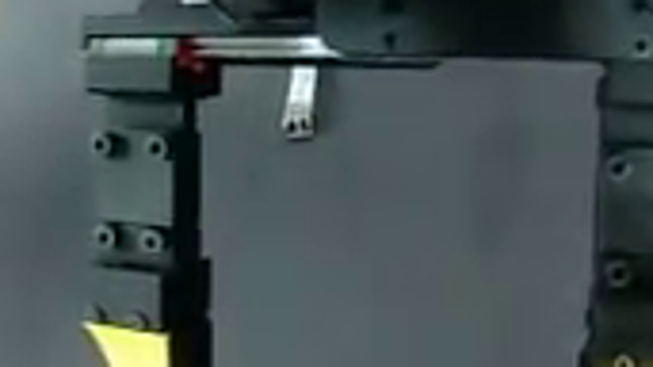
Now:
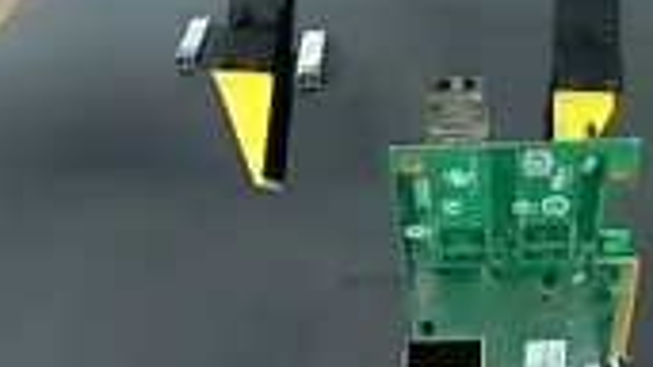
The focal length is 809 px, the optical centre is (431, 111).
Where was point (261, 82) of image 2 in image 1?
[148, 342]
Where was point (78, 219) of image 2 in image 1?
[34, 332]
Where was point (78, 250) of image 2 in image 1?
out of view
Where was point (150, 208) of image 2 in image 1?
hidden
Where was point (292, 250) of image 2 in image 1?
out of view
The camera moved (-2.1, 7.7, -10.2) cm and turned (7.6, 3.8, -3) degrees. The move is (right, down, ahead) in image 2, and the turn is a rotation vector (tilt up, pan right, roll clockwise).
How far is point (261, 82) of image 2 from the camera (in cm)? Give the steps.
In image 1: (148, 342)
Lens distortion: too large to triangulate
Depth ~ 25.2 cm
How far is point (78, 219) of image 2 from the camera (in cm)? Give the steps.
In image 1: (34, 332)
Lens distortion: too large to triangulate
Depth ~ 40.8 cm
